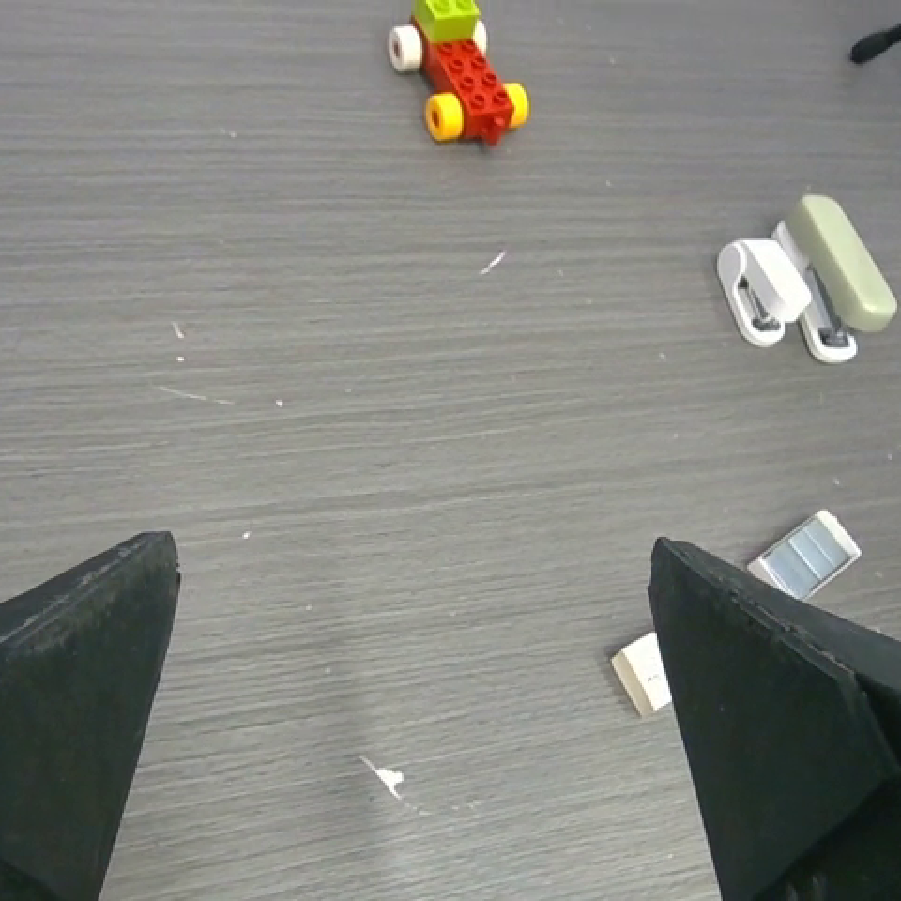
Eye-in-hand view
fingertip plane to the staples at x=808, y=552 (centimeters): 15.2
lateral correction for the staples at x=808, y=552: right
